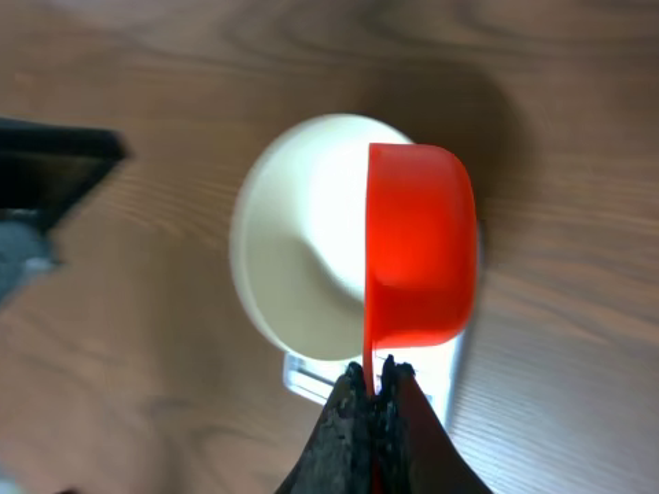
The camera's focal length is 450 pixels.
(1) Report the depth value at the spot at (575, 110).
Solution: Approx. 307 millimeters.
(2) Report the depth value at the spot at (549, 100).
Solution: Approx. 318 millimeters.
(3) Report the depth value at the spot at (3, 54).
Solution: Approx. 794 millimeters.
